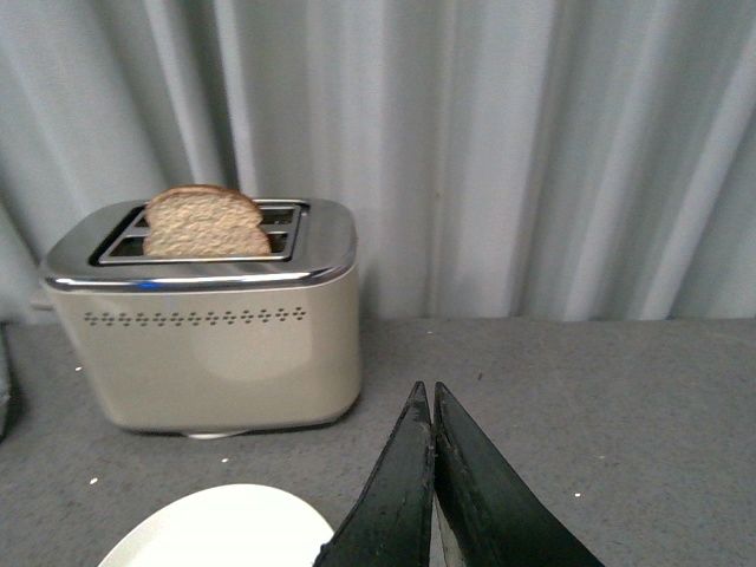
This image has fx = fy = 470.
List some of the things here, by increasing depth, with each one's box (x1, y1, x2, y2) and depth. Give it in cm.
- white plate: [99, 484, 333, 567]; 36.9 cm
- bread slice: [143, 185, 271, 258]; 38.1 cm
- beige metal toaster: [40, 200, 361, 436]; 38.2 cm
- gray curtain: [0, 0, 756, 320]; 53.5 cm

